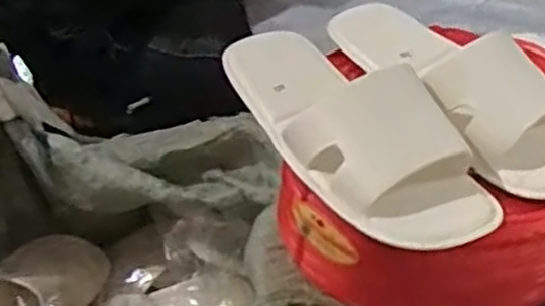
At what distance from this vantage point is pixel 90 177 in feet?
2.876

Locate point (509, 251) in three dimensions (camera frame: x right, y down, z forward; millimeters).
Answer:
(180, 75, 598)

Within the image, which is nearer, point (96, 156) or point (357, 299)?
point (357, 299)

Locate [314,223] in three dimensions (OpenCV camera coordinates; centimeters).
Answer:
(3.4, 5.7, 64.0)

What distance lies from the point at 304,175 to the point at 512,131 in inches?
6.50

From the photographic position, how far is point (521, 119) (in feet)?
1.998

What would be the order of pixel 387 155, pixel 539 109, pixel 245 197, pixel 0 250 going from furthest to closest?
pixel 0 250 → pixel 245 197 → pixel 539 109 → pixel 387 155

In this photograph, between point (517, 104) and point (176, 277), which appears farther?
point (176, 277)

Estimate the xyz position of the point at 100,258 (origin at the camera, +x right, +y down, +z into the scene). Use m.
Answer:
(-0.213, 0.130, 0.979)

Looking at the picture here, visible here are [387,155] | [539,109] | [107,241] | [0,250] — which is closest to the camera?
[387,155]

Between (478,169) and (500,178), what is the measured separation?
0.020 m

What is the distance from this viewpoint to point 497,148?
24.11 inches

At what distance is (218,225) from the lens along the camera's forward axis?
85.9 cm

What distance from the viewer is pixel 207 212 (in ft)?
2.804

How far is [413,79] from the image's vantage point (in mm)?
583

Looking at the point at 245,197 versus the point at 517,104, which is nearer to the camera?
the point at 517,104

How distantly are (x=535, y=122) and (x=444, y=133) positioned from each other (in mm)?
104

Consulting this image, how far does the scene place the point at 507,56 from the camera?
62.4 cm

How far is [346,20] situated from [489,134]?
0.207 m

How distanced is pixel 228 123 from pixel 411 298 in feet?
1.006

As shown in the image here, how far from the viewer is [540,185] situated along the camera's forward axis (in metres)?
0.603

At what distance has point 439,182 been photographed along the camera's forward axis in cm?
59.7

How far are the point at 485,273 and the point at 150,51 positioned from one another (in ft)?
2.113
